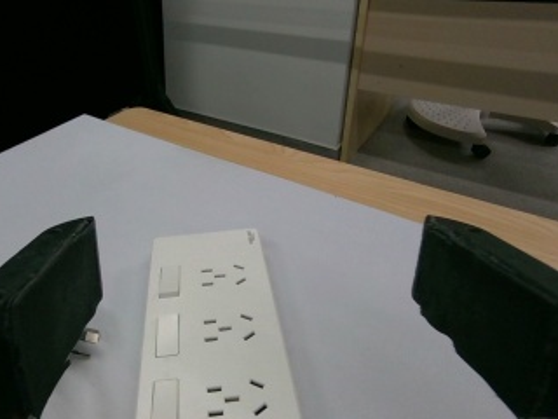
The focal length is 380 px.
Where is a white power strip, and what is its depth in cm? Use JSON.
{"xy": [215, 374], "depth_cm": 21.0}
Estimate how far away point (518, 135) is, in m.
1.662
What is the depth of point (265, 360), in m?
0.215
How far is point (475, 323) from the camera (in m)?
0.081
